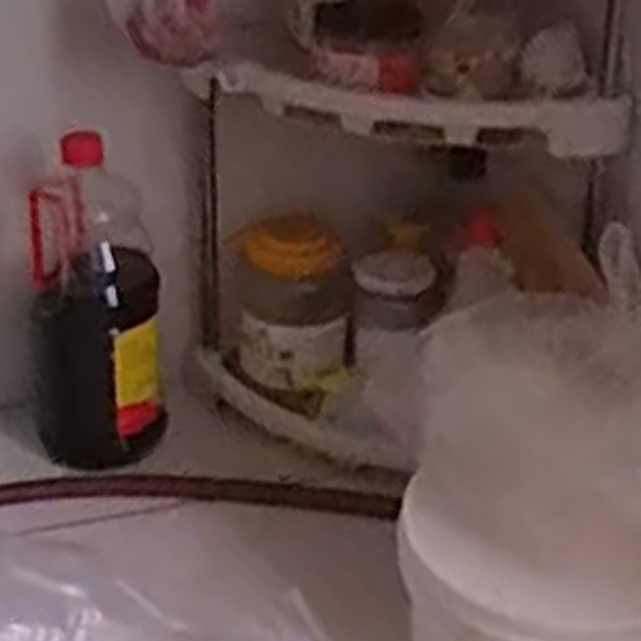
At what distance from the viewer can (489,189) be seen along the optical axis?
108.8 cm

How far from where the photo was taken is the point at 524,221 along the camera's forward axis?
1.054m

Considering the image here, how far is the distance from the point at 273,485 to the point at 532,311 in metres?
0.306

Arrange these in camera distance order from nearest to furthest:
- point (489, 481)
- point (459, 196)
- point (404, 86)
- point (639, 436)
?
point (639, 436)
point (489, 481)
point (404, 86)
point (459, 196)

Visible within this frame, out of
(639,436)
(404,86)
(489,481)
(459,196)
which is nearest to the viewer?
(639,436)

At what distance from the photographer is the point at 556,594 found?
79.0cm

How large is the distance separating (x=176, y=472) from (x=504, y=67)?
43.9 centimetres

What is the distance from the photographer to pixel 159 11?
0.941 m

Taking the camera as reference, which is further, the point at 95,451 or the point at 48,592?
the point at 95,451

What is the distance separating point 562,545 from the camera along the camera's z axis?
2.540 feet

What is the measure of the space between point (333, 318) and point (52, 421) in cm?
30.0

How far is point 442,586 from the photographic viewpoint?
2.768 ft

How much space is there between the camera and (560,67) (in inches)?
39.61

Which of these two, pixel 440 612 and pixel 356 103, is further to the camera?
pixel 356 103

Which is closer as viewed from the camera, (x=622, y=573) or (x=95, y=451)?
(x=622, y=573)

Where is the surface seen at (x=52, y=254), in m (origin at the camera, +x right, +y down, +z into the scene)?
(-0.226, -0.056, 1.097)

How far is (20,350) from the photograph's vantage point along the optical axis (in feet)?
4.061

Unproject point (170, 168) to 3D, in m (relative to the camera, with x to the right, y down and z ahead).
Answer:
(-0.135, -0.137, 1.173)

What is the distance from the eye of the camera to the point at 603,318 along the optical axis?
0.882 meters

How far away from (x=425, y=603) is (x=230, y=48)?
46.7 centimetres

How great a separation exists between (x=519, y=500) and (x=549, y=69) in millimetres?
361

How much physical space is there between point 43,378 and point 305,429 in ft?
0.878

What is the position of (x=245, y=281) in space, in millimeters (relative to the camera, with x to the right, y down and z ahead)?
(-65, -33, 1129)
